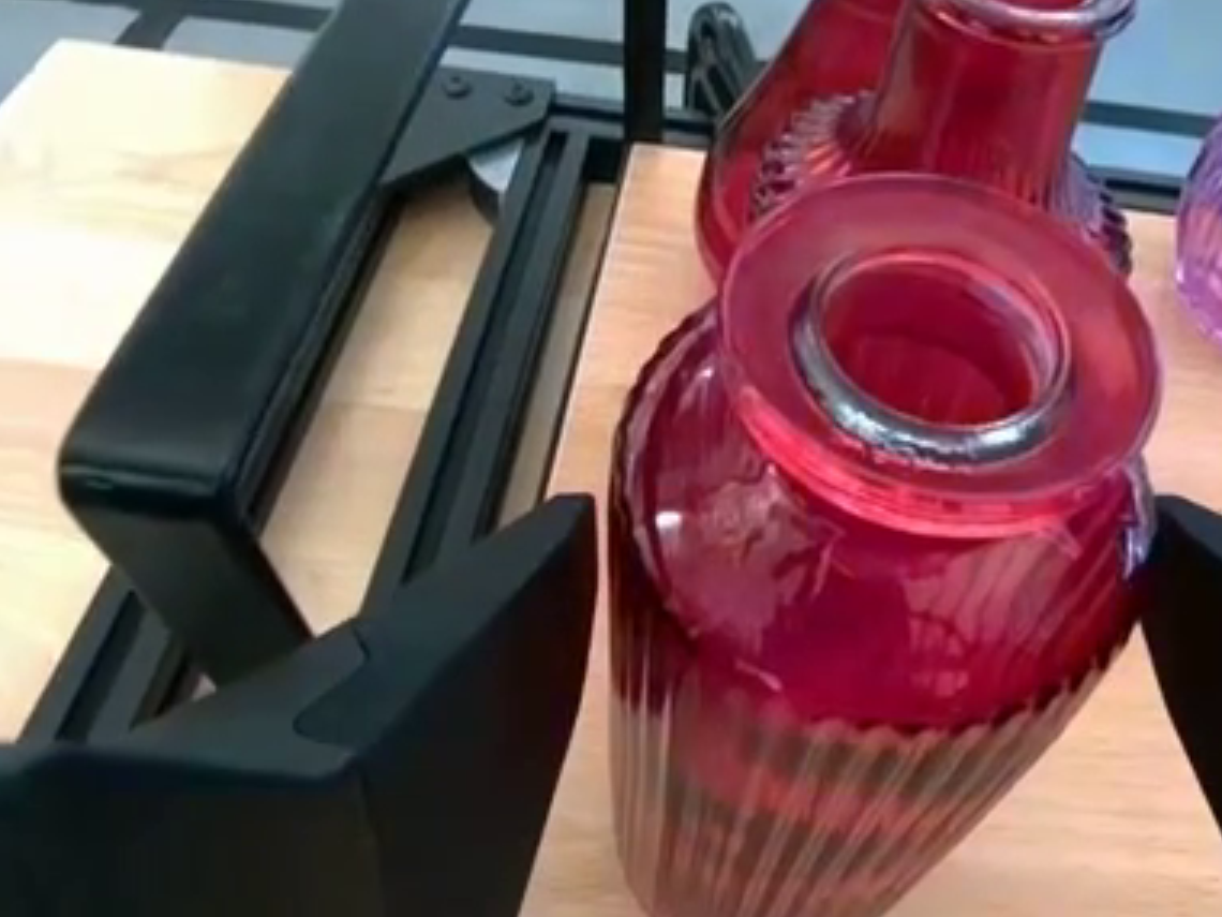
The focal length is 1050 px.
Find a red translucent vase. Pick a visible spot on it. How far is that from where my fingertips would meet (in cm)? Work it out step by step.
Where the fingertips would meet: at (862, 537), depth ≈ 11.0 cm
Red translucent vase: at (879, 516), depth ≈ 8.2 cm
Forward = object depth − fingertip depth = 8.2 − 11.0 = -2.8 cm
Right of the fingertips ≈ -0.1 cm
Down from the fingertips ≈ -0.6 cm
Distance = √(forward² + right² + down²) = √((-2.8)² + (-0.1)² + (-0.6)²) = 2.9 cm
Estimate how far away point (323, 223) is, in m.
0.078
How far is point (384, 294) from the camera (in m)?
0.303
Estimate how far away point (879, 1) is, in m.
0.187
